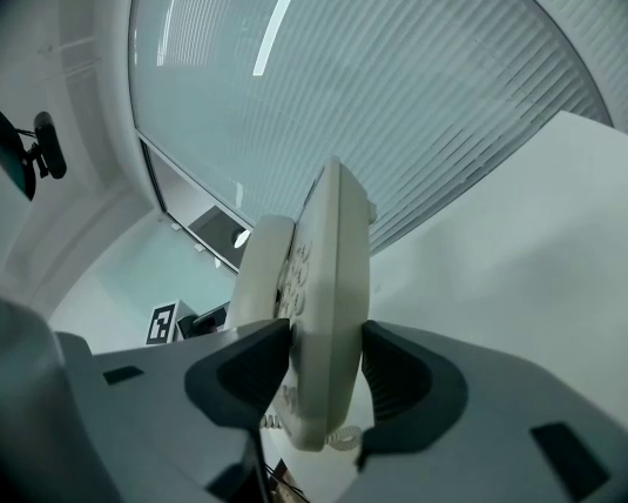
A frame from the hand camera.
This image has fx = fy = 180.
- camera-to-spot at (373, 194) distance: 0.432 m
- camera-to-spot at (311, 133) distance: 0.384 m
- camera-to-spot at (197, 218) distance: 1.677 m
- camera-to-spot at (342, 207) distance: 0.102 m
- camera-to-spot at (218, 122) distance: 0.470 m
- camera-to-spot at (360, 139) distance: 0.343 m
- the spot at (296, 135) distance from viewpoint: 0.405 m
